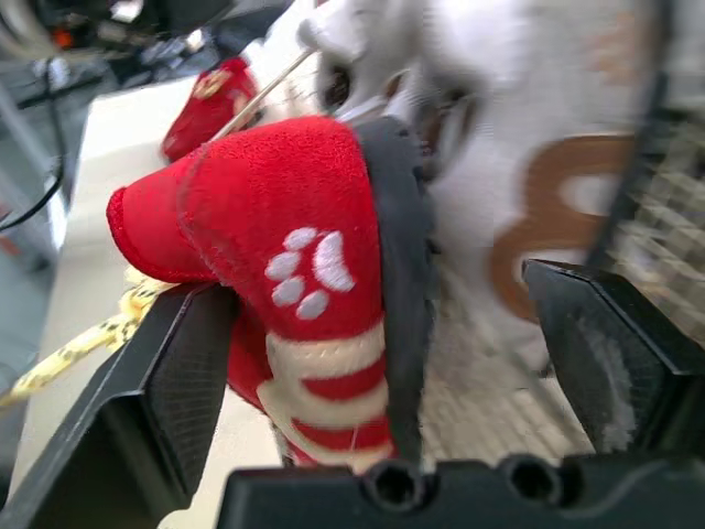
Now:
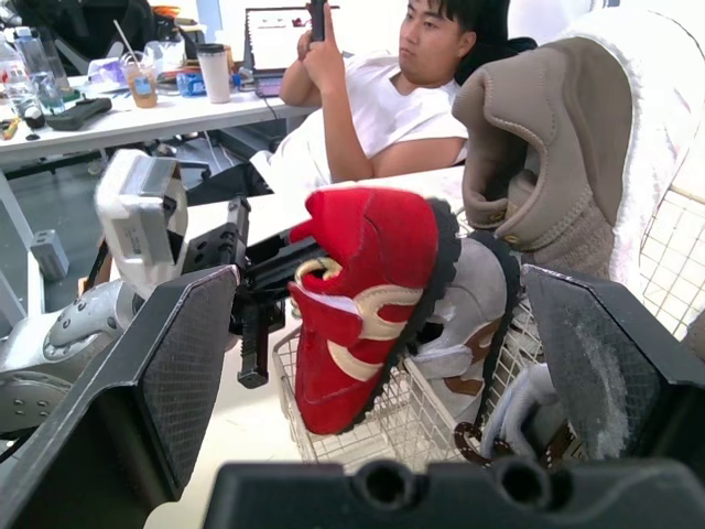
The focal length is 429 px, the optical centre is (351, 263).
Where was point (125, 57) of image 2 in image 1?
out of view
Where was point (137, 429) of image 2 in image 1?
on the gripper
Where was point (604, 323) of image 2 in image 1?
on the gripper
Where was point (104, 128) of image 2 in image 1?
hidden
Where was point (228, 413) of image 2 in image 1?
hidden
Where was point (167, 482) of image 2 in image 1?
on the gripper
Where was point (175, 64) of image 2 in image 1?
out of view
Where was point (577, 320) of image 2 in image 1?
on the gripper
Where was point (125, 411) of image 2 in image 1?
on the gripper
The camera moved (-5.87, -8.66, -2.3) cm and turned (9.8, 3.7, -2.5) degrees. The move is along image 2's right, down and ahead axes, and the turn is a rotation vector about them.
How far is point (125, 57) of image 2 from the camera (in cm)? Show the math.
Same point in image 1: out of view, so can't triangulate
Depth by eye ≈ 138.0 cm
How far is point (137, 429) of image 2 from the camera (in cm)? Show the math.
Same point in image 1: it moves with the camera, so can't triangulate
Depth by eye ≈ 6.2 cm
